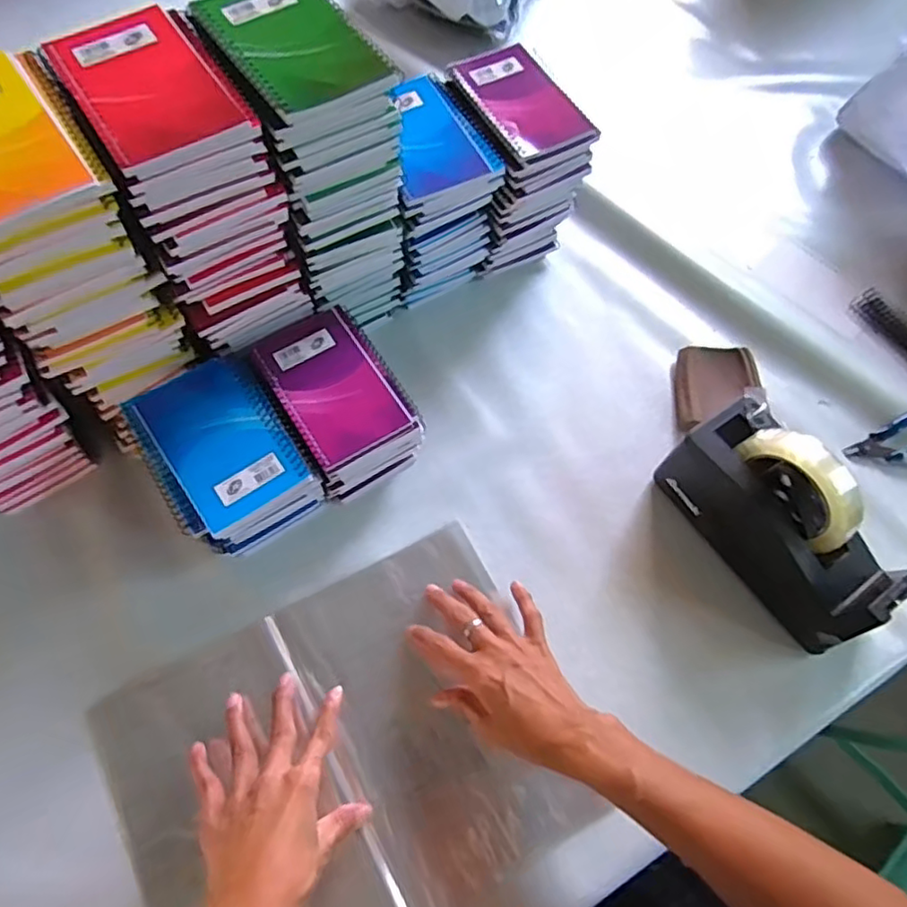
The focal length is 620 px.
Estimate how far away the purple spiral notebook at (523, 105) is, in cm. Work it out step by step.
Edge pixels: (447, 69), (598, 136)
Real span ~ 15.3 cm
Span in pixels = sqrt((598 - 447)**2 + (136 - 69)**2) = 165 px
Distance = focal length * real span / span in pixels = 620 * 15.3 / 165 = 57.5 cm
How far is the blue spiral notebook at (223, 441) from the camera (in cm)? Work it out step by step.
Edge pixels: (181, 374), (272, 532)
Real span ~ 14.3 cm
Span in pixels = sqrt((272 - 181)**2 + (532 - 374)**2) = 182 px
Distance = focal length * real span / span in pixels = 620 * 14.3 / 182 = 48.7 cm
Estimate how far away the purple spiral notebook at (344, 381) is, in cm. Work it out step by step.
Edge pixels: (292, 323), (372, 448)
Real span ~ 12.3 cm
Span in pixels = sqrt((372 - 292)**2 + (448 - 323)**2) = 148 px
Distance = focal length * real span / span in pixels = 620 * 12.3 / 148 = 51.5 cm
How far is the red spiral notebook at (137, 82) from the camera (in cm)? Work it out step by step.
Edge pixels: (42, 45), (260, 132)
Real span ~ 14.8 cm
Span in pixels = sqrt((260 - 42)**2 + (132 - 45)**2) = 235 px
Distance = focal length * real span / span in pixels = 620 * 14.8 / 235 = 39.0 cm
